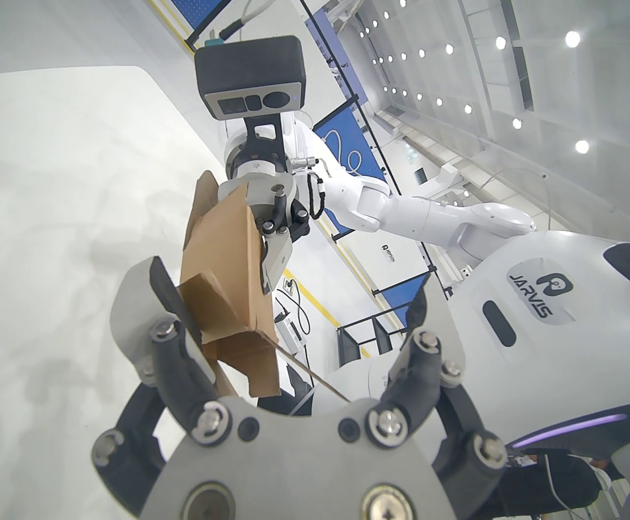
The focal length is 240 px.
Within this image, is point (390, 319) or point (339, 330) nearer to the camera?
point (339, 330)

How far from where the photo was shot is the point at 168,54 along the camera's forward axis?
6.147 feet

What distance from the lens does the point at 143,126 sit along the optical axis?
0.452m

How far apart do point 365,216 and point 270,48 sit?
1.081 ft

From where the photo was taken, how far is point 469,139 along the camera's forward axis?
15.748ft

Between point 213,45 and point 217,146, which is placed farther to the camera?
point 217,146

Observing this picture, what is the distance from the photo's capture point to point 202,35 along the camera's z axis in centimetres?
229.3

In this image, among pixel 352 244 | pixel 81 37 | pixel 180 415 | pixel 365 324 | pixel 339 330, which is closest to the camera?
pixel 180 415

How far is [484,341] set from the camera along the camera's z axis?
0.313 meters

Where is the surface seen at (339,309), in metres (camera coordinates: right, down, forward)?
(0.424, 0.503, 2.586)

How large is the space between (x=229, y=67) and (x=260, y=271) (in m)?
0.126

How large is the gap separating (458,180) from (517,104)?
1718 millimetres

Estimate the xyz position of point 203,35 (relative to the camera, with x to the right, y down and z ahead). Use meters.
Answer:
(-1.020, -2.385, 2.294)

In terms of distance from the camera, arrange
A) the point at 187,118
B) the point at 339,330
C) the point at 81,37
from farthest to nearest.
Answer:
the point at 339,330, the point at 187,118, the point at 81,37

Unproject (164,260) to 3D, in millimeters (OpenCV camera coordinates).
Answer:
(-222, -6, 379)

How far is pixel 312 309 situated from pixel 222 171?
5.292ft

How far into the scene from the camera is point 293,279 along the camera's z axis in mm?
2016

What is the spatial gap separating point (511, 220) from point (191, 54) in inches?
125.55

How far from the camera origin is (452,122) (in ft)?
16.499

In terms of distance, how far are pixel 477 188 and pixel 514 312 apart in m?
5.660

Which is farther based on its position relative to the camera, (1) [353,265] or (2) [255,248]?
(1) [353,265]

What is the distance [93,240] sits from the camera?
295 mm

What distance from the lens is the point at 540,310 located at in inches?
10.12
